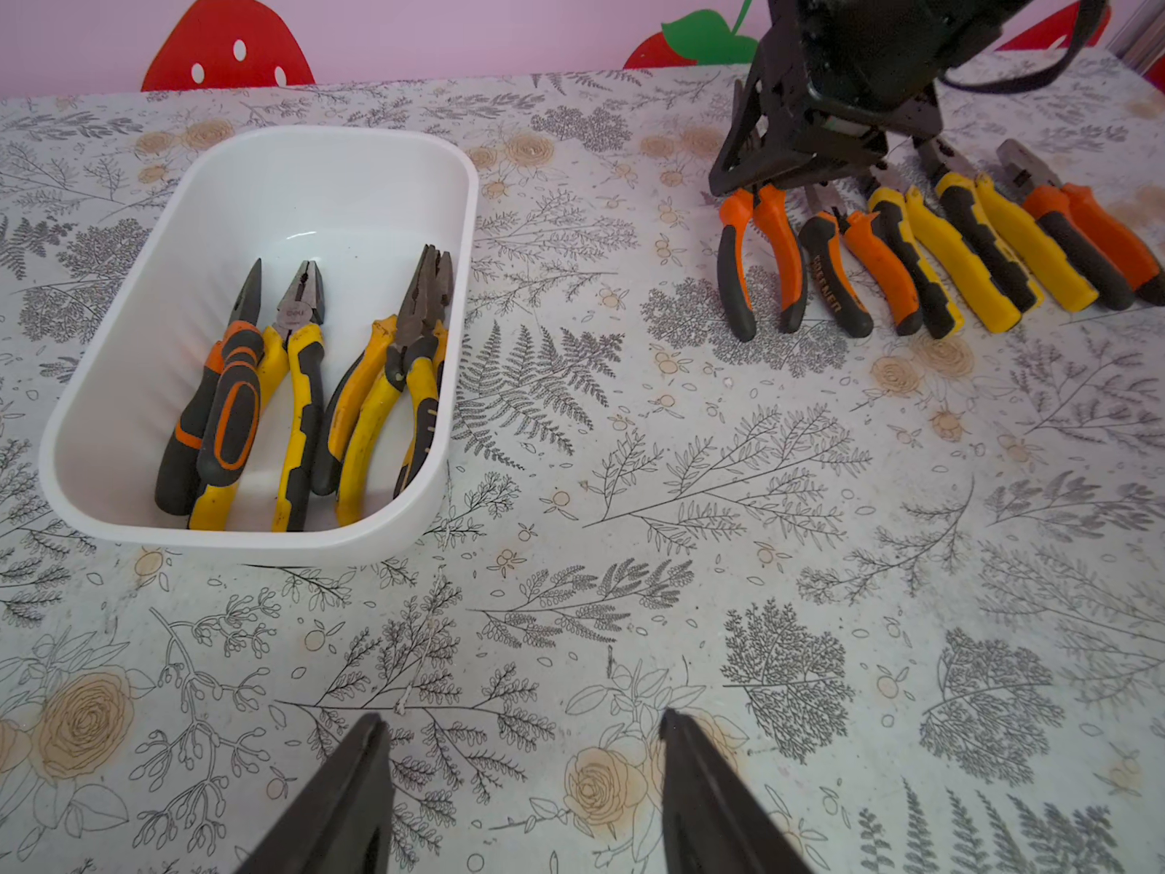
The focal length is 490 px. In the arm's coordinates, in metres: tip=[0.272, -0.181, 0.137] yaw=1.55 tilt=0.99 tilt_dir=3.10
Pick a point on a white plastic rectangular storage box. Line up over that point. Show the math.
White plastic rectangular storage box: pixel (335, 195)
Where the gripper would land: (532, 741)
Error right in the image ≈ -0.127 m
Error up in the image ≈ 0.281 m
Image right, in the arm's axes = (cos(yaw), sin(yaw)) = (cos(1.55), sin(1.55)) = (0.021, 1.000)
Image up, in the arm's axes = (-sin(yaw), cos(yaw)) = (-1.000, 0.021)
Move = error right * image right + error up * image up = -0.127 * (0.021, 1.000) + 0.281 * (-1.000, 0.021) = (-0.284, -0.121) m
Target = tip + move = (0.272, -0.181) + (-0.284, -0.121) = (-0.012, -0.302) m
Length of the move = sqrt((-0.284)^2 + (-0.121)^2) = 0.309 m
Lined up already (within 0.02 m)? 0.309 >= 0.02, so no
